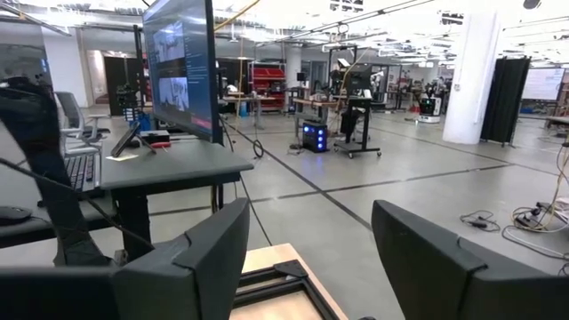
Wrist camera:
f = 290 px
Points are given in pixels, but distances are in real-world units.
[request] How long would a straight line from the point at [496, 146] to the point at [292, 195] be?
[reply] From the point at [496, 146] to the point at [292, 195] it is 4.50 m.
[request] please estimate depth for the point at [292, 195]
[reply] In this image, the depth of the point at [292, 195] is roughly 3.21 m.
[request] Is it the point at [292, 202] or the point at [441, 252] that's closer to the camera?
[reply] The nearer to the camera, of the point at [292, 202] and the point at [441, 252], is the point at [441, 252].
